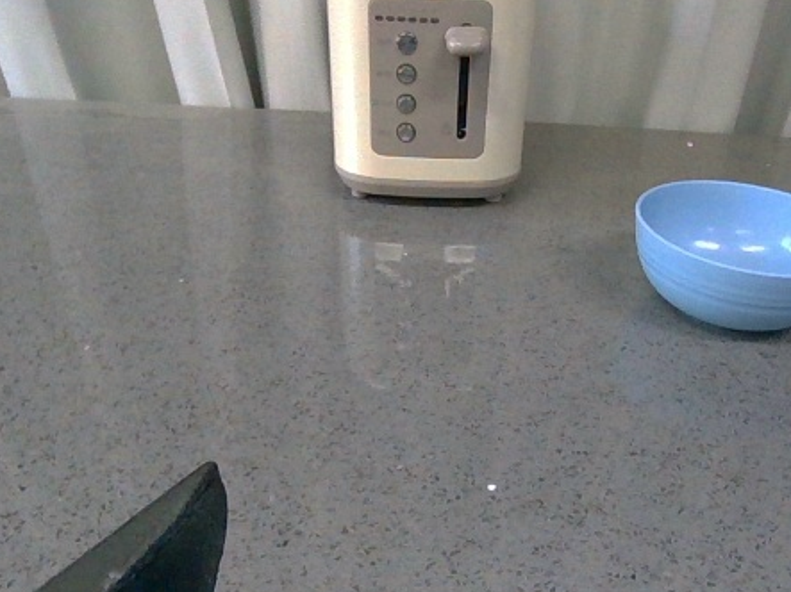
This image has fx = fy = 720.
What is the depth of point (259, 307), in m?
0.433
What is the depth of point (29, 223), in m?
0.528
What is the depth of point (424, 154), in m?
0.539
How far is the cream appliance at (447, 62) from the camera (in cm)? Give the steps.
True size ≈ 14.2 cm
Edge pixels: (331, 62), (527, 62)
Apparent size = 527 - 331 = 196 px
Depth = focal length · true size / apparent size = 720 · 14.2 / 196 = 52.2 cm
